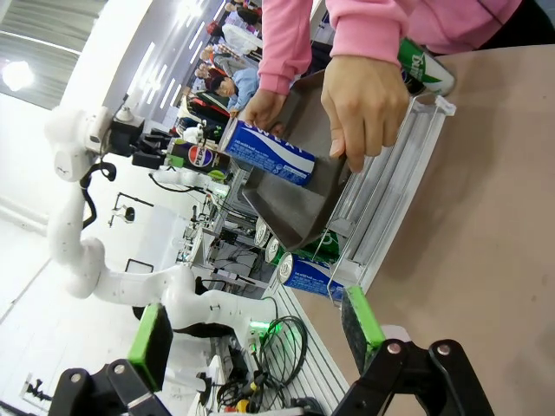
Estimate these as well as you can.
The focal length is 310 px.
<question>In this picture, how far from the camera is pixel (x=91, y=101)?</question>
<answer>Maybe 380.5 centimeters.</answer>
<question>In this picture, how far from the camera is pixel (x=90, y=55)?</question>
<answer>Maybe 357.5 centimeters.</answer>
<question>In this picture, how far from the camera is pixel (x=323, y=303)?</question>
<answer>Maybe 60.1 centimeters.</answer>
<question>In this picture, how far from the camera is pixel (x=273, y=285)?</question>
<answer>Maybe 118.8 centimeters.</answer>
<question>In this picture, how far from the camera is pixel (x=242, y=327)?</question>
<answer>Maybe 102.3 centimeters.</answer>
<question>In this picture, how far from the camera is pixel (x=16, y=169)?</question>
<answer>Maybe 330.0 centimeters.</answer>
